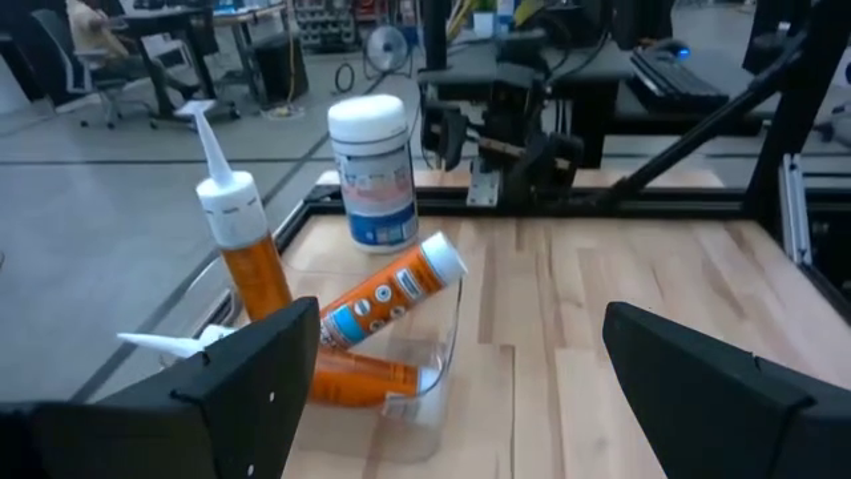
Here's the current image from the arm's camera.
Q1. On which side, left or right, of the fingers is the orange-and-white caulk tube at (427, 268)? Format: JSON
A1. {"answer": "left"}

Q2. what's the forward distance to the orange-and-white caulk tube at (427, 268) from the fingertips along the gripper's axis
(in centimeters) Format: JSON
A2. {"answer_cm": 27.0}

